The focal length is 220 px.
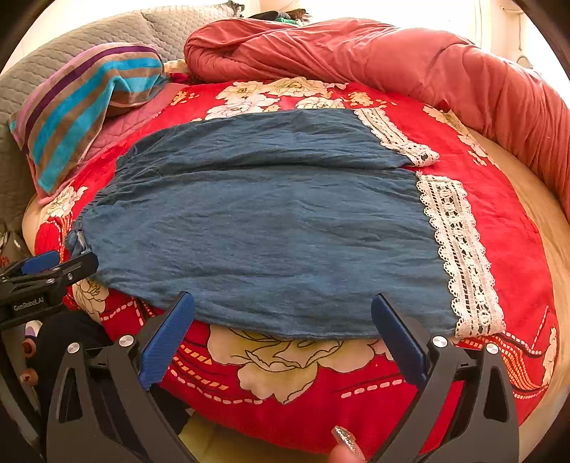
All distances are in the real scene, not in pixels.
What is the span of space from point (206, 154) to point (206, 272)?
0.18 meters

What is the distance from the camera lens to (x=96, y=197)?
0.25 metres

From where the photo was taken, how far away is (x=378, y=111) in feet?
1.22

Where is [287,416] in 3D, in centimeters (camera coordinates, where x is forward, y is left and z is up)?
(10.9, -0.3, -12.1)

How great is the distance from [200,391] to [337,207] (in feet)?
0.67

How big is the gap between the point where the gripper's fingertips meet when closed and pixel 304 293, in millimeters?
21

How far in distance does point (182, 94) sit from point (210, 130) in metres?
0.45

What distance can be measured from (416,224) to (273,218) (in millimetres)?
140

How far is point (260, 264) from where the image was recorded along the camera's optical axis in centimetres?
16.9

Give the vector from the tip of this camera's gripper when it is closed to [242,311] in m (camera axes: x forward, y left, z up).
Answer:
(0.013, 0.029, -0.016)

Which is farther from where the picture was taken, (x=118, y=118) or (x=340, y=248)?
(x=118, y=118)

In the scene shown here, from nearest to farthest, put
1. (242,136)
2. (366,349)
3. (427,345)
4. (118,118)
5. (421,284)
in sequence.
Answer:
(427,345), (366,349), (421,284), (242,136), (118,118)

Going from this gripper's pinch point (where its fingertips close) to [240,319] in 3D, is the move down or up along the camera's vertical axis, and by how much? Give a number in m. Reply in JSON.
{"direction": "down", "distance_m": 0.020}

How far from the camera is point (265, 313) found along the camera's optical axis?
137mm

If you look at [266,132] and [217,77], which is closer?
[266,132]

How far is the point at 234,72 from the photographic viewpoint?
595mm

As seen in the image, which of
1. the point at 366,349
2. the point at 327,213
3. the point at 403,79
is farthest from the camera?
the point at 403,79

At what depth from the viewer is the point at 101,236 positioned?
189 mm

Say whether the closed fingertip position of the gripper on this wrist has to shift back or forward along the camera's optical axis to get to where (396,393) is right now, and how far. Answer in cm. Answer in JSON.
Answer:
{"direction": "back", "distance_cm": 2.6}

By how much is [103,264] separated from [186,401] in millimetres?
152

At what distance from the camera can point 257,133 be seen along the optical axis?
326mm

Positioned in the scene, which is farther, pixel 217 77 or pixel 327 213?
pixel 217 77

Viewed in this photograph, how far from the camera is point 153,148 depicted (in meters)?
0.29

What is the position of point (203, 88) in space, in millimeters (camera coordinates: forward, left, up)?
(580, 267, 492)

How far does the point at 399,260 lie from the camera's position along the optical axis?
0.538ft

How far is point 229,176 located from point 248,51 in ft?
2.09

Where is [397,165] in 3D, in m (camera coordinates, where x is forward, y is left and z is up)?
(0.249, -0.149, 0.090)
